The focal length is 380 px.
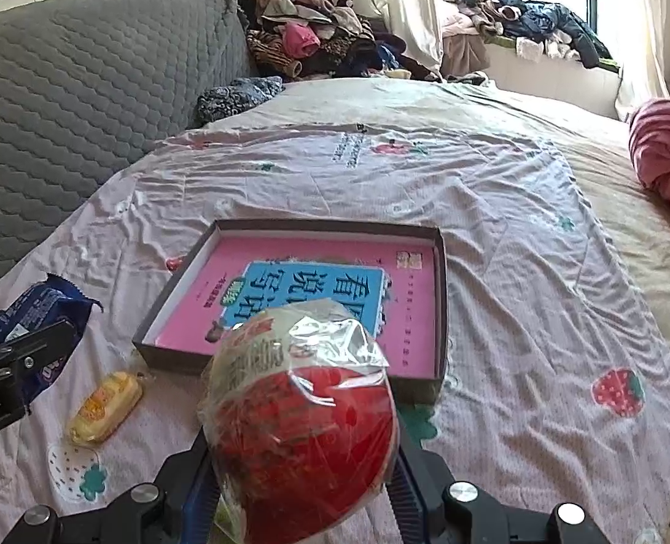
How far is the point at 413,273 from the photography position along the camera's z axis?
1.418ft

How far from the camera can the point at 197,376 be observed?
1.132ft

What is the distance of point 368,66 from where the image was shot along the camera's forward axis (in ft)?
5.619

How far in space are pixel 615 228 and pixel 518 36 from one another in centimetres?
236.9

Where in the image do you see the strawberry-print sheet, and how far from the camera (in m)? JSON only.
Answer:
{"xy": [524, 324], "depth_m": 0.359}

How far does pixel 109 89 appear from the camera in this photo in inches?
32.14

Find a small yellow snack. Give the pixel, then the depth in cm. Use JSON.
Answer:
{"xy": [107, 407], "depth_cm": 28.4}

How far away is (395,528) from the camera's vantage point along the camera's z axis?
0.215 meters

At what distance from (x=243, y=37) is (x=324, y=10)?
0.502 m

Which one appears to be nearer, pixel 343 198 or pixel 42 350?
pixel 42 350

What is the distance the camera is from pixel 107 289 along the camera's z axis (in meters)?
0.459

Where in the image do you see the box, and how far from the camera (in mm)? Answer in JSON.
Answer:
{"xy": [441, 287], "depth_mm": 389}

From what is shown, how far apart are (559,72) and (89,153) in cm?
281.7

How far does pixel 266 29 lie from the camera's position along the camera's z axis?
1601 mm

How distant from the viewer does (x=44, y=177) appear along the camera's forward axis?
64.5 centimetres

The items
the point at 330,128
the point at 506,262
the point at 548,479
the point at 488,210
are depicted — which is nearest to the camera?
the point at 548,479

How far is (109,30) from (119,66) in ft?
0.436

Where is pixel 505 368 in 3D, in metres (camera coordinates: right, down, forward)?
(0.162, 0.085, 0.322)

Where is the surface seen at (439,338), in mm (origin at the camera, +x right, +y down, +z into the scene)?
(99, 61, 343)
